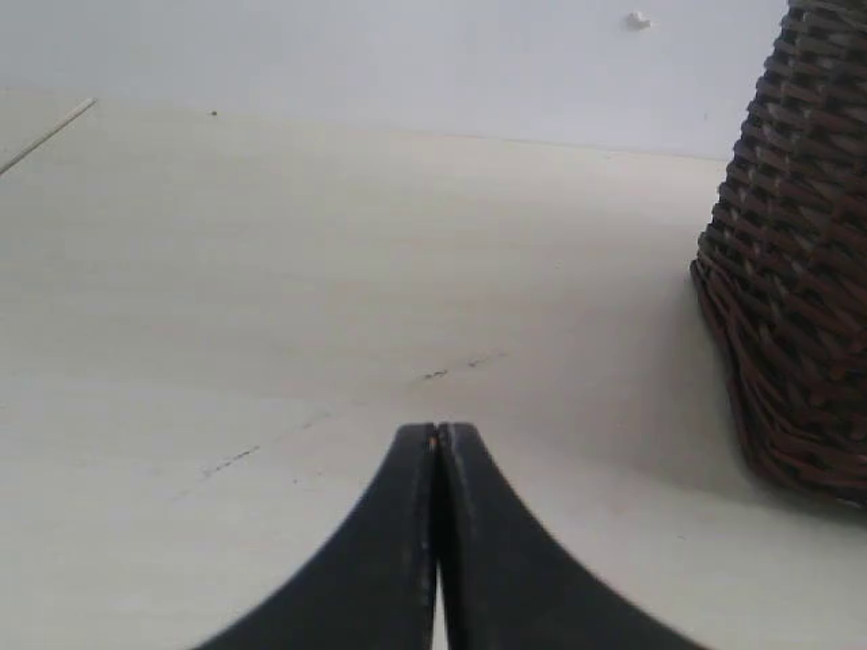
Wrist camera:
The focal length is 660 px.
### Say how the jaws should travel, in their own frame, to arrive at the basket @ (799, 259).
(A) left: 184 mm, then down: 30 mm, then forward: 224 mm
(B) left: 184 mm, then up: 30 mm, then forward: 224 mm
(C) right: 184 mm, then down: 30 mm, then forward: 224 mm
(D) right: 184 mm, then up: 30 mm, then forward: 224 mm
(C) right: 184 mm, then down: 30 mm, then forward: 224 mm

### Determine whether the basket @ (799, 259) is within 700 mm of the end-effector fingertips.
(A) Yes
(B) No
(A) Yes

